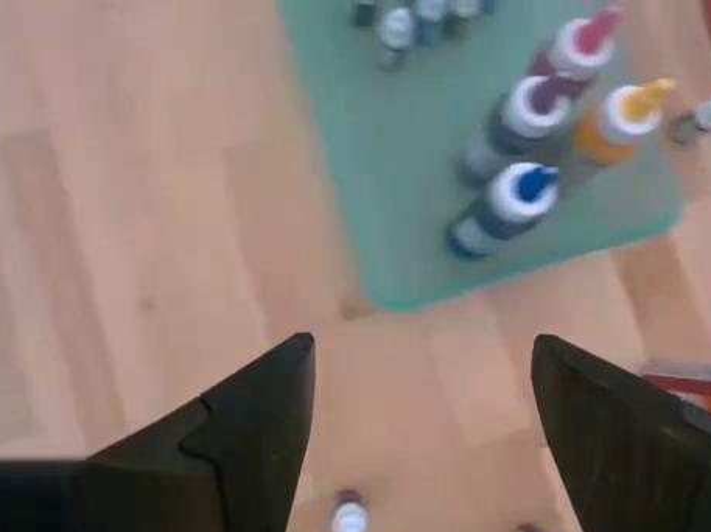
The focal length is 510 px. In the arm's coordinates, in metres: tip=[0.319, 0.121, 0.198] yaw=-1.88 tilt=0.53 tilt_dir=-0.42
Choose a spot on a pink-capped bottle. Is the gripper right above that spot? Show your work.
Pink-capped bottle: at (573, 56)
Where the gripper would land: (379, 368)
Gap right in the picture ≈ 0.093 m
Gap up in the picture ≈ 0.153 m
Picture right, in the arm's axes = (cos(yaw), sin(yaw)) = (cos(-1.88), sin(-1.88)) = (-0.304, -0.953)
Picture up, in the arm's axes = (-sin(yaw), cos(yaw)) = (0.953, -0.304)
Move = gap right · picture right + gap up · picture up = 0.093 · (-0.304, -0.953) + 0.153 · (0.953, -0.304) = (0.118, -0.135) m
New position = tip + move = (0.319, 0.121) + (0.118, -0.135) = (0.437, -0.014) m
Distance to move = √(0.118² + (-0.135)²) = 0.179 m
Lined up (within 0.02 m)? 0.179 ≥ 0.02, so no
